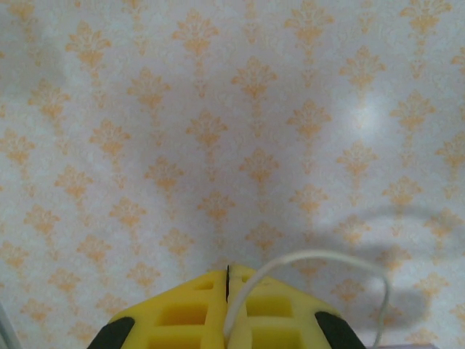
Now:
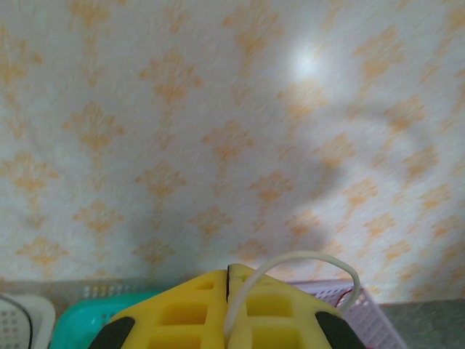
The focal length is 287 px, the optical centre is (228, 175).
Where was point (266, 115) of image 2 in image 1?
[285, 214]
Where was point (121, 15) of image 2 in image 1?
[182, 180]
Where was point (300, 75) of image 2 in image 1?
[301, 185]
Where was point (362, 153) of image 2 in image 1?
[377, 226]
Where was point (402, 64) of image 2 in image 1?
[379, 159]
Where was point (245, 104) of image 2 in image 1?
[268, 210]
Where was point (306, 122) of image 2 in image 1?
[317, 213]
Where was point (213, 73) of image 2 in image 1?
[241, 197]
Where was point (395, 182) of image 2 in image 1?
[425, 245]
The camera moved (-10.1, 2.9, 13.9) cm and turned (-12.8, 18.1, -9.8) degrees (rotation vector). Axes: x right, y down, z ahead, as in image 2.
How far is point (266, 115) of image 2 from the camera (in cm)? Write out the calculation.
Same point in image 1: (285, 214)
Lens distortion: small
Without the rotation = (285, 214) rotated by (12.8, -18.1, 9.8) degrees = (192, 151)
Shift in x = 192 - 266 = -74 px
Pixels from centre = 192 - 228 = -36 px
Depth = (focal length · move right - pixels from centre · move ahead) / shift = (287 · (-10.1) - (-36) · 13.9) / (-74) = (-2898.7 - (-500.4)) / (-74) = -2398.3 / (-74) = 32.4 cm
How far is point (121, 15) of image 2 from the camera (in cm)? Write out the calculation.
Same point in image 1: (182, 180)
Lens distortion: small
Without the rotation = (182, 180) rotated by (12.8, -18.1, 9.8) degrees = (84, 94)
Shift in y = 94 - 15 = 79 px
Pixels from centre = 94 - 175 = -81 px
Depth = (focal length · move down - pixels from centre · move ahead) / shift = (287 · 2.9 - (-81) · 13.9) / 79 = (832.3 - (-1125.9)) / 79 = 1958.2 / 79 = 24.8 cm
